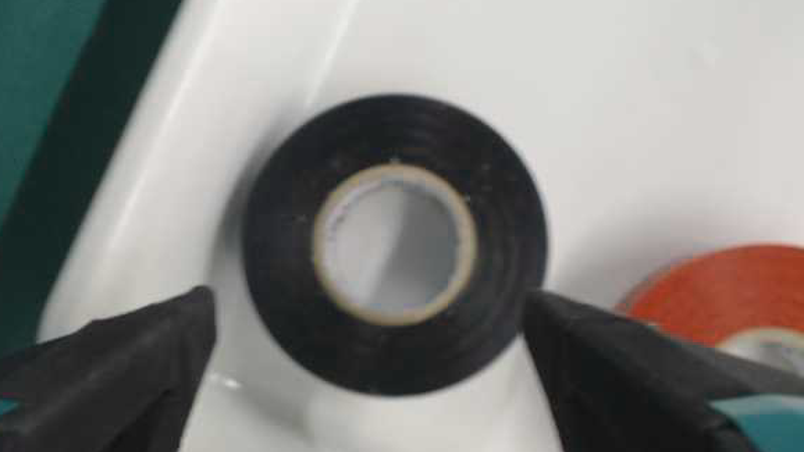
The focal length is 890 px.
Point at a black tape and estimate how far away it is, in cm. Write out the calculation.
Location: (391, 360)
Opposite edges: (328, 380), (456, 109)
Size in pixels = √((456 − 328)² + (380 − 109)²) = 300 px
Physical size ≈ 6.7 cm
Depth = focal length × physical size / size in pixels = 890 × 6.7 / 300 = 19.9 cm
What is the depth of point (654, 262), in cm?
21.1
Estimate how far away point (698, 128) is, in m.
0.212
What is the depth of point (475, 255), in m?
0.196
